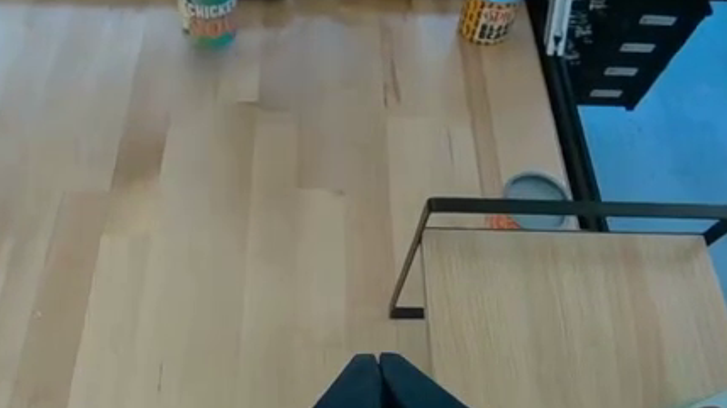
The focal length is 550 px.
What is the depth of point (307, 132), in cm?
59.0
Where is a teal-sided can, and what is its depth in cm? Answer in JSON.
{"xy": [199, 16], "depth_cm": 60.4}
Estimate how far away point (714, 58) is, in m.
1.858
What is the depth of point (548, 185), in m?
0.505
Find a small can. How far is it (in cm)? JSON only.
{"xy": [492, 12], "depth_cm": 62.2}
